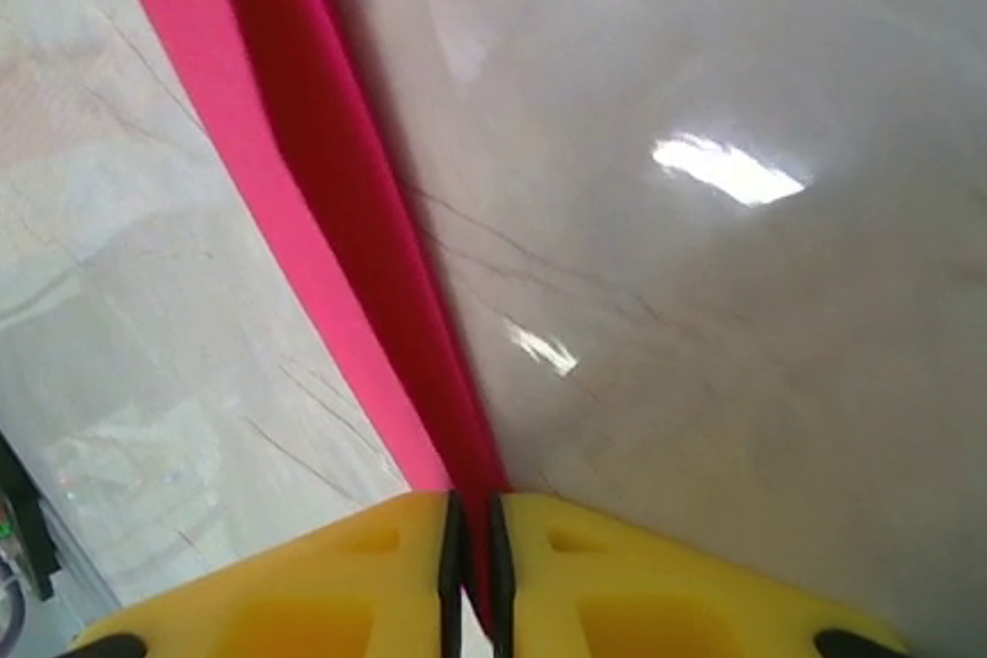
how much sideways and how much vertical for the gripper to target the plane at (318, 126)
0.016 m left and 0.040 m up
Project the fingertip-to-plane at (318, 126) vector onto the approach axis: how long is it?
0.015 m
